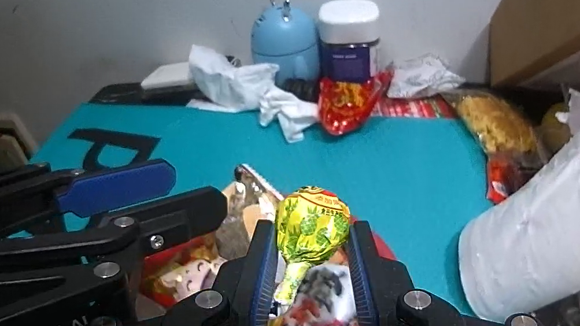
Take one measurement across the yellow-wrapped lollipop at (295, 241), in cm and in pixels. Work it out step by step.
Physical size ~ 2.0 cm
Opposite edges: (276, 225), (321, 263)
Size in pixels = sqrt((321 - 276)**2 + (263 - 225)**2) = 59 px
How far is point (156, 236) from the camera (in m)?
0.107
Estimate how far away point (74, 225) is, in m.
0.312
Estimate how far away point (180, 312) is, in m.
0.071
